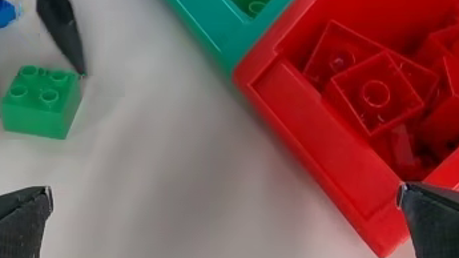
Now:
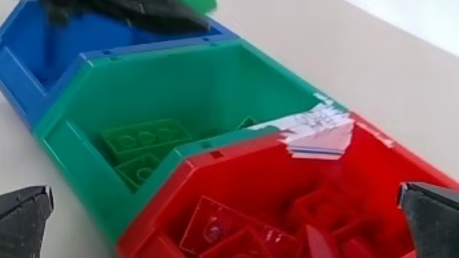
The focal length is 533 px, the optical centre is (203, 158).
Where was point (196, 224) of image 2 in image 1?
[322, 49]
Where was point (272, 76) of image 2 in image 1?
out of view
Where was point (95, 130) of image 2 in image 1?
out of view
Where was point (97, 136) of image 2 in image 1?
out of view
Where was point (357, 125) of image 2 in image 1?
out of view
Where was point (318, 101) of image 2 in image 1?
out of view
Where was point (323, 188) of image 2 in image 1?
out of view
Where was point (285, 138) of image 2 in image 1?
out of view
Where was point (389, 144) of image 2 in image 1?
out of view
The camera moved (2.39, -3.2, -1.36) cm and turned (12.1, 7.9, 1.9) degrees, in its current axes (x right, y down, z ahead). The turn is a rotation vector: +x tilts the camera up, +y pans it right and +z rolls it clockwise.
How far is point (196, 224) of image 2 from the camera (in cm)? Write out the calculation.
Match in image 1: (322, 49)
Lens distortion: small
Corrected for the turn = (322, 49) rotated by (-12.1, -7.9, -1.9) degrees = (243, 162)
Disparity in y = 162 − 224 = -62 px
Pixels from centre = 162 − 158 = 4 px
Depth = (focal length × move down − pixels from centre × move ahead) / disparity = (533 × (-3.2) − 4 × (-1.36)) / (-62) = (-1705.6 − (-5.44)) / (-62) = -1700.16 / (-62) = 27.4 cm
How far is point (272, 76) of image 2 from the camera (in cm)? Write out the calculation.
Match in image 1: out of view, so can't triangulate
Depth by eye ≈ 38.9 cm
